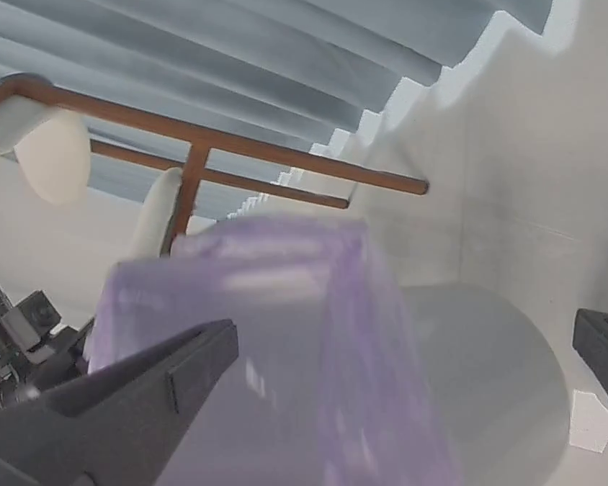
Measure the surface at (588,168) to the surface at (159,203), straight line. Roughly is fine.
0.54 m.
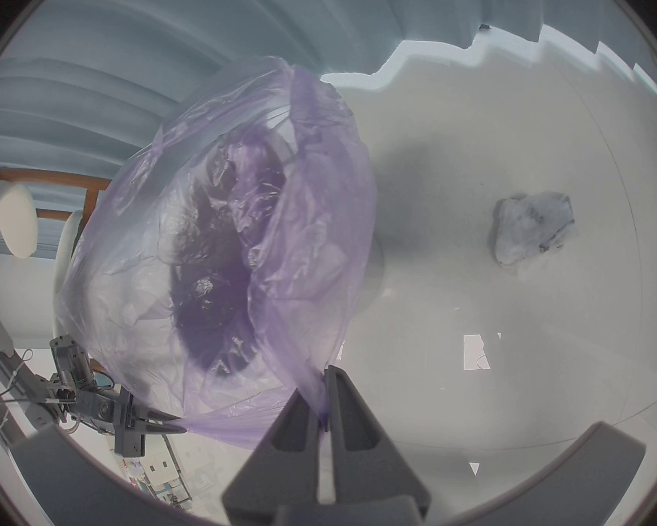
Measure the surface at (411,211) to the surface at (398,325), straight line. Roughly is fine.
0.18 m.
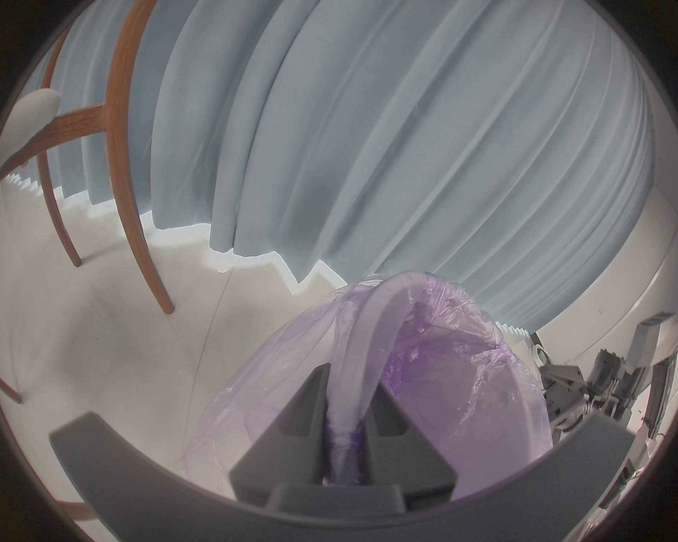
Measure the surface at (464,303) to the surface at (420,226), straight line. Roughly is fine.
0.44 m.
